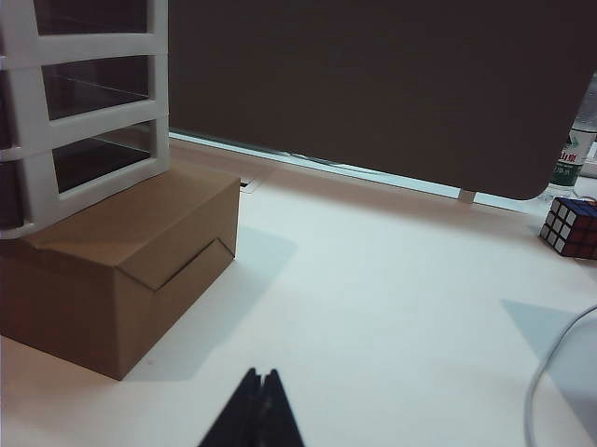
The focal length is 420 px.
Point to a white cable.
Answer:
(530, 405)

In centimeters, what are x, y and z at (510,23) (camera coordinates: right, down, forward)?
(26.6, -25.6, 54.8)

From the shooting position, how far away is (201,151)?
0.72 m

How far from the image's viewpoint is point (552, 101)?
0.58 m

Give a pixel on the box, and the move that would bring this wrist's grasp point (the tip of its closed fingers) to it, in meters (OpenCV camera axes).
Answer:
(122,270), offset (-0.101, -0.008, 0.162)

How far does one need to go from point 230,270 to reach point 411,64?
0.39 meters

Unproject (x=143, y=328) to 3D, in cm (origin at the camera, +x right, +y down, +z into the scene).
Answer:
(-11.3, 7.4, 29.8)

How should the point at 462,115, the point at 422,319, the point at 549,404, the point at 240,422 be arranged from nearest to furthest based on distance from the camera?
1. the point at 240,422
2. the point at 549,404
3. the point at 422,319
4. the point at 462,115

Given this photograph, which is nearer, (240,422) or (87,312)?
(240,422)

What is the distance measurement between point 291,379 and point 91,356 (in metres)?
0.14

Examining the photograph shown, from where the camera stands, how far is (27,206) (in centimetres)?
25.9

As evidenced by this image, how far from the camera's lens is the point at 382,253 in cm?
49.8

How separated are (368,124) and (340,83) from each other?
0.07 metres

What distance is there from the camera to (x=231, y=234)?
41.7cm

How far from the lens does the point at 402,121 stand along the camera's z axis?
63.9cm

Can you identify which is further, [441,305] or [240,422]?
[441,305]

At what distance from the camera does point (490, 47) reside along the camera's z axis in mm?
566

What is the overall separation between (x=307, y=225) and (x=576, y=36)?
16.42 inches

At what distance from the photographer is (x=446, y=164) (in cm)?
65.4
